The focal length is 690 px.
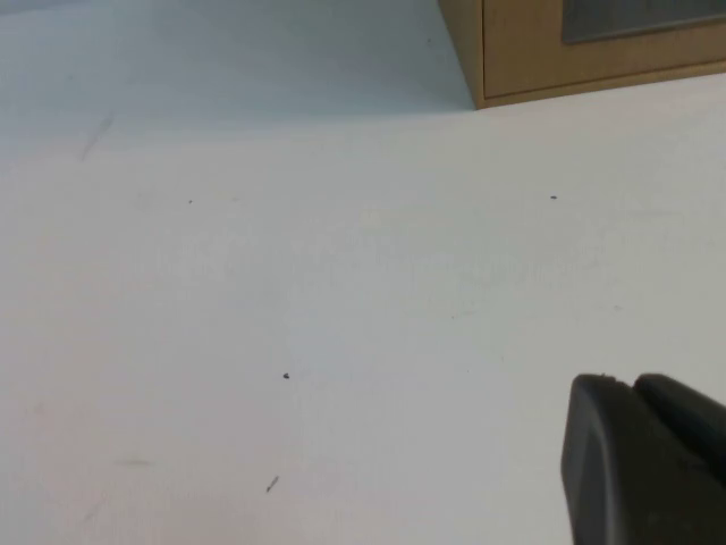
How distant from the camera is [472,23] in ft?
1.301

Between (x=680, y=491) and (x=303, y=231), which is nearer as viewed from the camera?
(x=680, y=491)

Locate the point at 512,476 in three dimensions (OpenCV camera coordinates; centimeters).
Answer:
(4.9, 6.6, 23.3)

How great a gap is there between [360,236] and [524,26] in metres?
0.148

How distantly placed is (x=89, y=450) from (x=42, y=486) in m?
0.021

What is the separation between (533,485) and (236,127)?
310 millimetres

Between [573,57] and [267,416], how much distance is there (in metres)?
0.264

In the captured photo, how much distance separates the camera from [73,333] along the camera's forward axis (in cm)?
32.7

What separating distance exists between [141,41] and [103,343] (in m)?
0.347

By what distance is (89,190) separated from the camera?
419mm

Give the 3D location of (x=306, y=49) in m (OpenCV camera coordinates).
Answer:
(-0.045, -0.171, 0.517)

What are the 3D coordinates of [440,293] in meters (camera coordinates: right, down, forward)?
(0.033, 0.007, 0.306)

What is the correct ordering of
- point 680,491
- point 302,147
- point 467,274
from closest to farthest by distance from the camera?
1. point 680,491
2. point 467,274
3. point 302,147

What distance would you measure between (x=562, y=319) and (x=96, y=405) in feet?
0.643

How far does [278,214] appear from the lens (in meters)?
0.376

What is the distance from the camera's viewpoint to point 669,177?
34.1 centimetres

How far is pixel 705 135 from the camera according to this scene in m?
0.363

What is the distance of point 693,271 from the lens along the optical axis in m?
0.290

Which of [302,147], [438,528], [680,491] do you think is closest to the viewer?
[680,491]

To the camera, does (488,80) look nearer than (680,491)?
No

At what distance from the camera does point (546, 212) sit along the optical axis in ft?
1.100

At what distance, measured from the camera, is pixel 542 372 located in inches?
10.39
